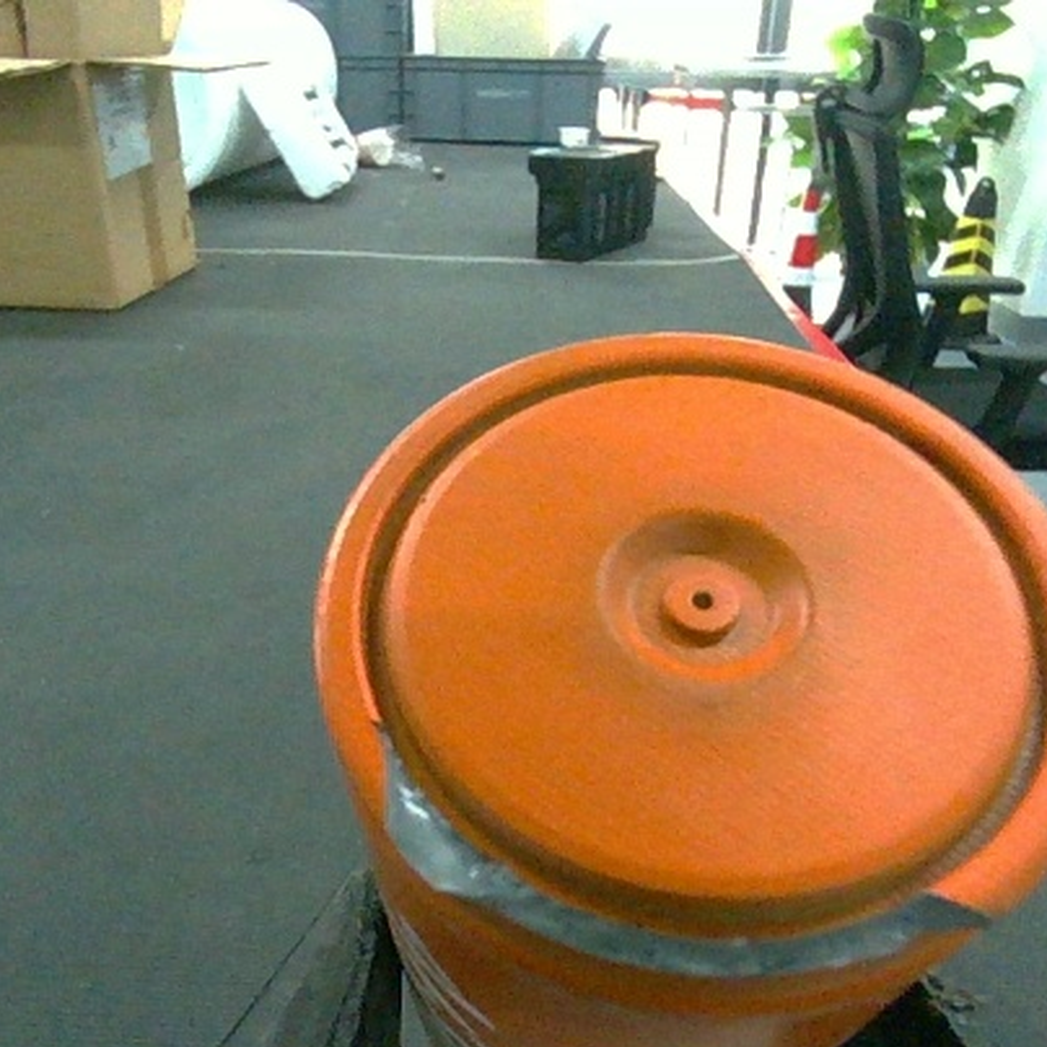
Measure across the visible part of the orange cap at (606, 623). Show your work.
True size ≈ 4.7 cm
Edge pixels: (433, 406), (900, 991)
Apparent size = √((900 − 433)² + (991 − 406)²) = 749 px
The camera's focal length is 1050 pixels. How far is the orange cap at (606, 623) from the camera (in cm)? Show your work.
Depth = focal length × true size ÷ apparent size = 1050 × 4.7 ÷ 749 = 6.6 cm
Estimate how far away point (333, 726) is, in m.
0.065
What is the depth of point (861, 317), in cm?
199.2
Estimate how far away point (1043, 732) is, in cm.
6.3
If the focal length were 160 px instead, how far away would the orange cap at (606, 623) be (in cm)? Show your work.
Depth = focal length × true size ÷ apparent size = 160 × 4.7 ÷ 749 = 1.0 cm
